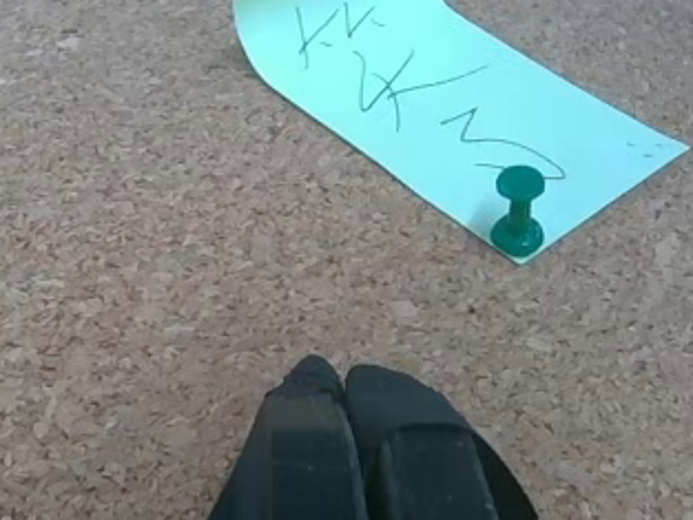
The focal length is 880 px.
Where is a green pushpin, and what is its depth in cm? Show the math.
Position in the image: (521, 213)
Edge pixels: (516, 167), (516, 257)
Span in the image = 257 − 167 = 90 px
Actual span ≈ 1.4 cm
Distance = focal length × actual span / span in the image = 880 × 1.4 / 90 = 13.7 cm
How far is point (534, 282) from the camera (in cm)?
13.0
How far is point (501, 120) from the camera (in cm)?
15.8
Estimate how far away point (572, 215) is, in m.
0.141
